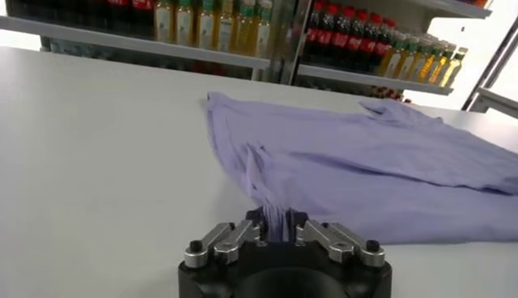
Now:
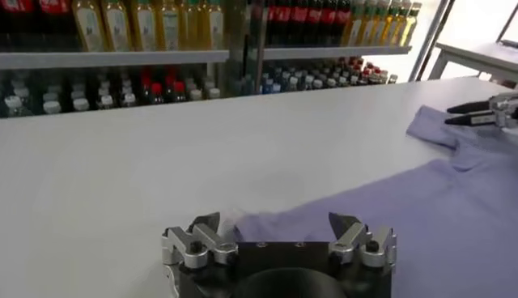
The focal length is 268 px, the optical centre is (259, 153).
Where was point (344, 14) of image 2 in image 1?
[383, 46]
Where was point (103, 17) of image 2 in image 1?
[174, 17]
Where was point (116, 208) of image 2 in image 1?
[139, 111]
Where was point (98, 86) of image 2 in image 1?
hidden
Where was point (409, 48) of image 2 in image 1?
[451, 90]
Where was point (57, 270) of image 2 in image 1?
[96, 125]
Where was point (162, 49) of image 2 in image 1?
[214, 49]
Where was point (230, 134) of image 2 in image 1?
[234, 97]
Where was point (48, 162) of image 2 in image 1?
[108, 82]
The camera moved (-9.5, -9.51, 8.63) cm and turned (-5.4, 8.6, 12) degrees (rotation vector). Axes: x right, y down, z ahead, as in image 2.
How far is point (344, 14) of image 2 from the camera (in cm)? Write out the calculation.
Match in image 1: (383, 46)
Lens distortion: small
Without the rotation = (383, 46) rotated by (5.4, -8.6, -12) degrees = (315, 2)
Disparity in x = 315 - 344 = -29 px
Pixels from centre = 315 - 259 = 56 px
Depth = (focal length × move right - pixels from centre × move ahead) / disparity = (268 × (-9.5) - 56 × 8.63) / (-29) = (-2546 - 483.28) / (-29) = -3029.28 / (-29) = 104.5 cm
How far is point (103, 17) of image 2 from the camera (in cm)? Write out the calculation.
Match in image 1: (174, 17)
Lens distortion: small
Without the rotation = (174, 17) rotated by (5.4, -8.6, -12) degrees = (88, 0)
Disparity in y = 0 - 17 = -17 px
Pixels from centre = 0 - 153 = -153 px
Depth = (focal length × move down - pixels from centre × move ahead) / disparity = (268 × (-9.51) - (-153) × 8.63) / (-17) = (-2548.68 - (-1320.39)) / (-17) = -1228.29 / (-17) = 72.3 cm
